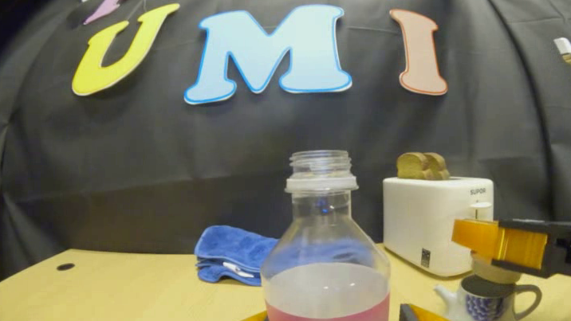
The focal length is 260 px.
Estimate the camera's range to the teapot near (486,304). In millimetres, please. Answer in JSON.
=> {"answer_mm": 136}
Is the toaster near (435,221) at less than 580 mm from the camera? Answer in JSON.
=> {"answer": true}
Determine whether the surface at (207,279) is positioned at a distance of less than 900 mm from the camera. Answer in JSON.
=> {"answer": true}
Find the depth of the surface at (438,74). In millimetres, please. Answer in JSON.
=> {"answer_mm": 539}
